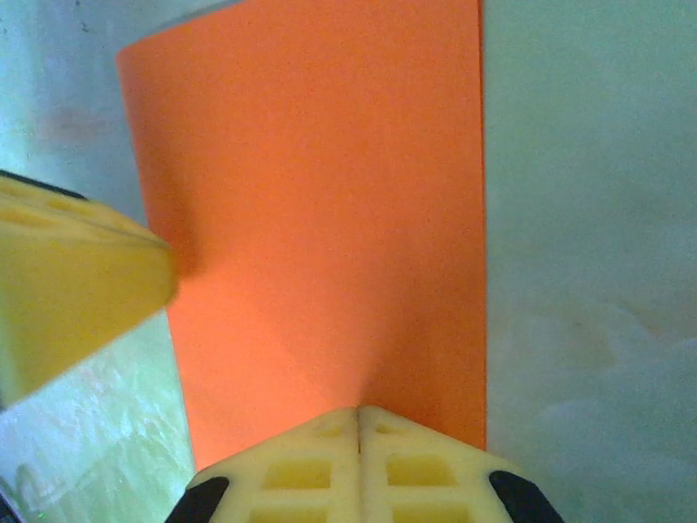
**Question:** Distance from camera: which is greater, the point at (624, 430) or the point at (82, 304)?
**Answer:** the point at (82, 304)

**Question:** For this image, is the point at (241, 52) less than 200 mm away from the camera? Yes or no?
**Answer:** yes

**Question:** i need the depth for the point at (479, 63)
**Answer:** around 64 mm

